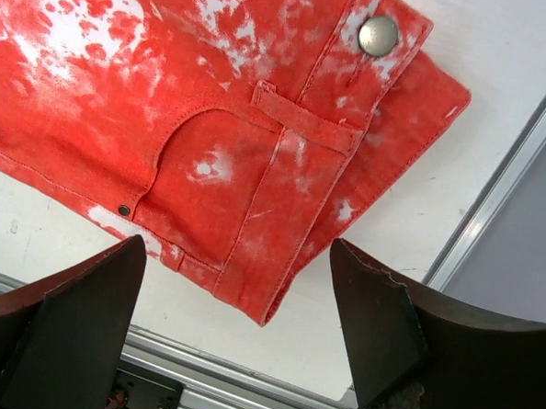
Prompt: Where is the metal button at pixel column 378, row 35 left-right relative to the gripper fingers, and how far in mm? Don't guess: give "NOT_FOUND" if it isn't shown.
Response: Right: 64 mm.

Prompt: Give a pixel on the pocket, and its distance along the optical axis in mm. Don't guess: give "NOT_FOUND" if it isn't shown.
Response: column 207, row 177, 224 mm

